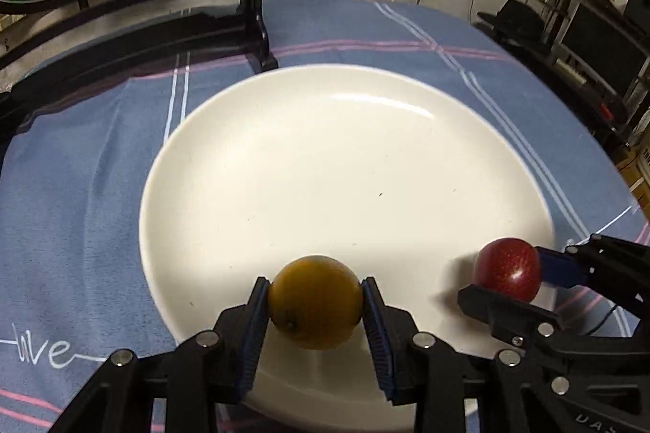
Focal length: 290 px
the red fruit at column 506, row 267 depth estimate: 11 centimetres
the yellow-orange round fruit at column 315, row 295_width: 4 centimetres
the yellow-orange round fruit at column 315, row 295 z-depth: 10 centimetres
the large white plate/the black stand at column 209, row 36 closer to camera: The large white plate
